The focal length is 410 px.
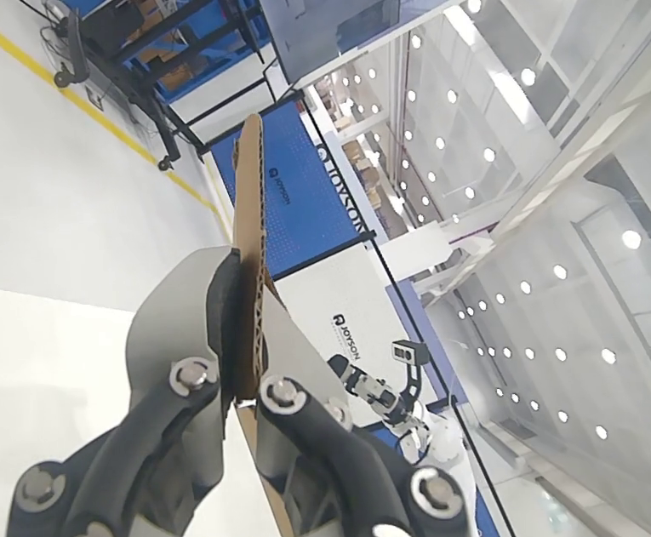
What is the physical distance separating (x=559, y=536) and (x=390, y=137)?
17.665ft

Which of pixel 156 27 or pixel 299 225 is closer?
pixel 156 27

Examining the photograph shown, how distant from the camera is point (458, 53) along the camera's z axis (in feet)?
16.220

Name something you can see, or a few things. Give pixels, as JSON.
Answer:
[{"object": "cardboard", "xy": [251, 209]}]

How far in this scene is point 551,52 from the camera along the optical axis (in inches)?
167.20

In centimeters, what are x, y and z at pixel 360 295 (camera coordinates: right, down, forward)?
(28.0, 22.7, 349.9)

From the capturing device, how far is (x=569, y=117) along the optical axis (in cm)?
437.1

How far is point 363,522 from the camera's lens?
0.062 meters

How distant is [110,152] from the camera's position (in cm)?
201.3

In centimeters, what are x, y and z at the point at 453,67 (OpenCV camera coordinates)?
(146.6, -232.0, 510.7)

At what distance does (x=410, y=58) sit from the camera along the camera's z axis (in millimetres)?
5350

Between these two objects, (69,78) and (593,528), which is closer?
(69,78)

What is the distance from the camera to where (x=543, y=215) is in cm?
546.7

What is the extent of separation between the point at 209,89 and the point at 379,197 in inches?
127.70

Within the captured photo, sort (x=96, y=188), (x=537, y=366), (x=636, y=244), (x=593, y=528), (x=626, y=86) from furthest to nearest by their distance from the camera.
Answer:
(x=537, y=366) > (x=593, y=528) > (x=636, y=244) > (x=626, y=86) > (x=96, y=188)

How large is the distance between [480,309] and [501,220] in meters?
1.798

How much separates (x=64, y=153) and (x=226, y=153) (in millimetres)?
2442

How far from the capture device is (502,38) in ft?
15.065
